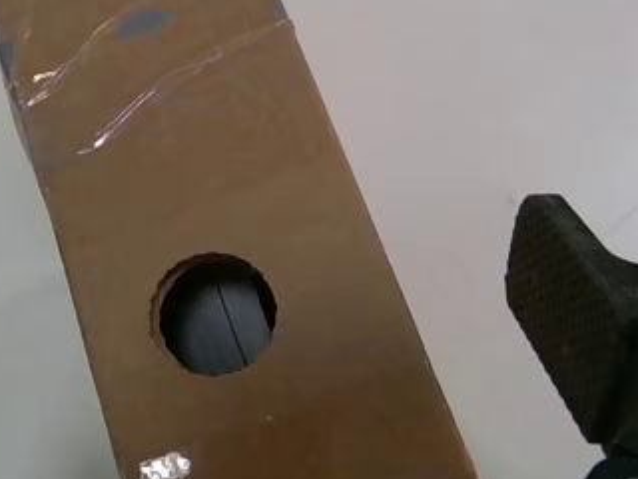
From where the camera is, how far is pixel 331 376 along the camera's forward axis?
0.14 meters

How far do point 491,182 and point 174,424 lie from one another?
1.026 feet

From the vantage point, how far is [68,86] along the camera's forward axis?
0.15 metres

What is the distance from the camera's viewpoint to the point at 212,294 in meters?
0.15

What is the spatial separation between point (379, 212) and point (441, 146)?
1.81 inches

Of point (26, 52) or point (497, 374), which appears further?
point (497, 374)

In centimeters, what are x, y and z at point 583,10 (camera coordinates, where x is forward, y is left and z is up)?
(45.7, -13.1, 11.6)

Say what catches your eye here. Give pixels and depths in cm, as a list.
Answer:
- box [228, 272]: 15.0 cm

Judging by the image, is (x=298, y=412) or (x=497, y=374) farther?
(x=497, y=374)

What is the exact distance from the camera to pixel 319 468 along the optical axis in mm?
139

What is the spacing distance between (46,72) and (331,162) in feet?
0.18

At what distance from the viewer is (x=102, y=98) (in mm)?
153

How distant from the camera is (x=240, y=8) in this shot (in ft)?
0.53

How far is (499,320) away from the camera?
409 mm

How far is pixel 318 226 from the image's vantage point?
0.15 metres

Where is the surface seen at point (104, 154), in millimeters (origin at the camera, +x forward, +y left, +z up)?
(150, 38, 15)

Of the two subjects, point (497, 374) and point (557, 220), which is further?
point (497, 374)

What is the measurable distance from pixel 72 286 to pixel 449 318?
28.3 centimetres
